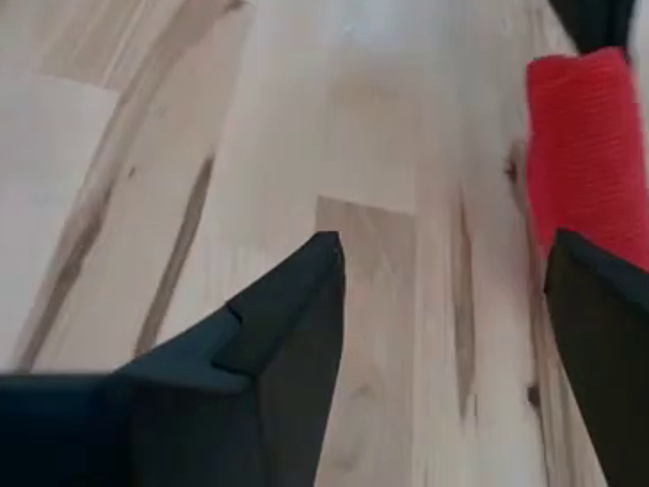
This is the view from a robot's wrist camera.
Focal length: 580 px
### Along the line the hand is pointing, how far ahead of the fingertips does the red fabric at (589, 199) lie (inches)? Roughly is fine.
Something like 4in.

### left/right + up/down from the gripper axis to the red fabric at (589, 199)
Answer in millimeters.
You'd move 58mm right and 29mm down.

